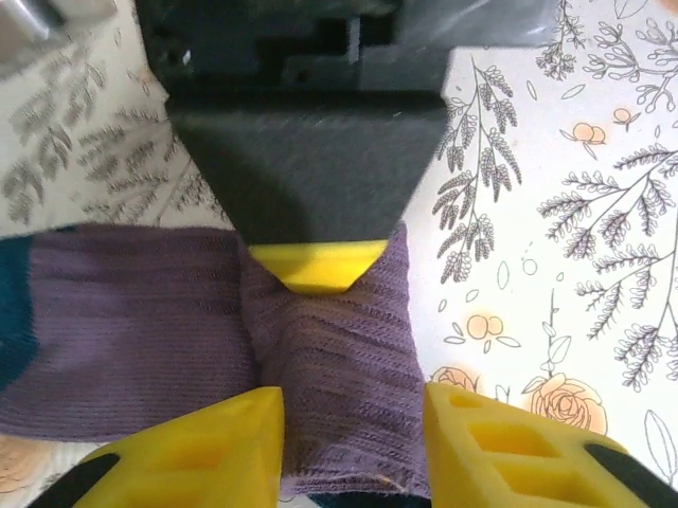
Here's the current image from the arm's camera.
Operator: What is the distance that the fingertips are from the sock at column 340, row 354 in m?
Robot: 0.019m
